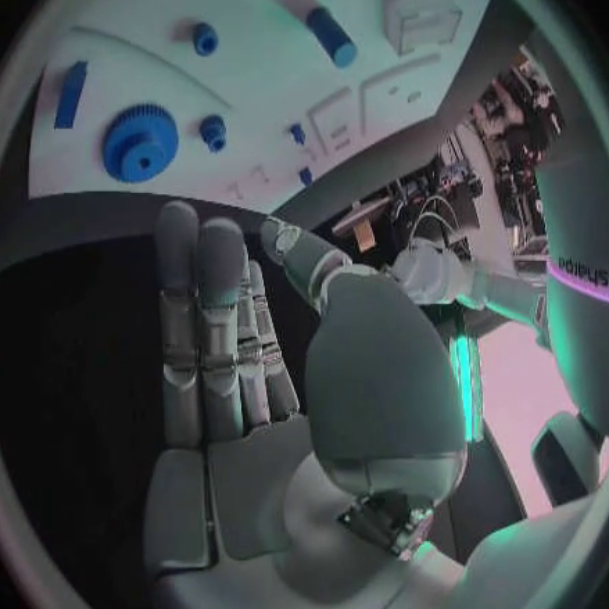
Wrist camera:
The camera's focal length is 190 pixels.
Prompt: am i right that pixel (398, 153) is further from camera than pixel (178, 172)
Return a boolean.
Response: true

Prompt: I want to know how far pixel (192, 144) is from the camera. No need to be exact. Tell me briefly.
Response: Roughly 13 centimetres from the viewpoint.

Prompt: How far away from the viewer does pixel (149, 204) sit? No need to be exact. Answer in a sentence.
Response: I'd say 16 centimetres.

Prompt: depth of pixel (229, 150)
No need to be exact. Answer in a sentence.
Response: Pixel (229, 150) sits about 16 centimetres away.

Prompt: camera to pixel (150, 197) distance pls
No need to be exact. Answer in a sentence.
Response: Pixel (150, 197) sits about 15 centimetres away.

